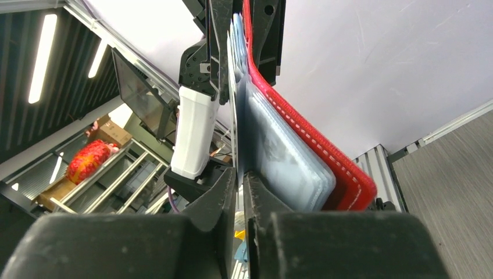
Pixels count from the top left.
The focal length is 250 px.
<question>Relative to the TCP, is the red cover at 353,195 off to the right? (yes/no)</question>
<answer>Yes.</answer>
